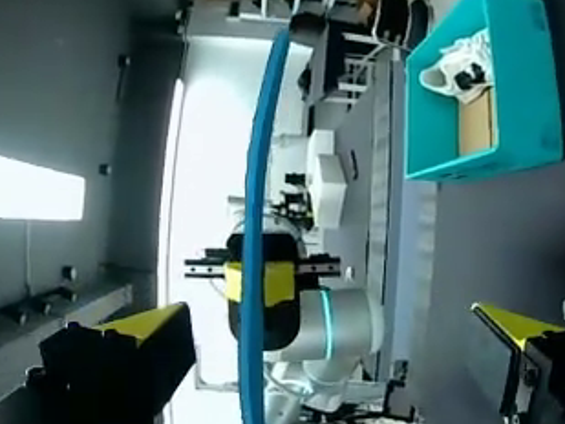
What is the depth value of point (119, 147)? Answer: About 4.92m.
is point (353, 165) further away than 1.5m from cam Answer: Yep.
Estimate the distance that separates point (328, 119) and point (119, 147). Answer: About 2.85m.
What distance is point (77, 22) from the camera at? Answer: About 3.29m.
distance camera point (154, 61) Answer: About 4.93m.
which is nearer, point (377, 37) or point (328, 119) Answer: Point (377, 37).
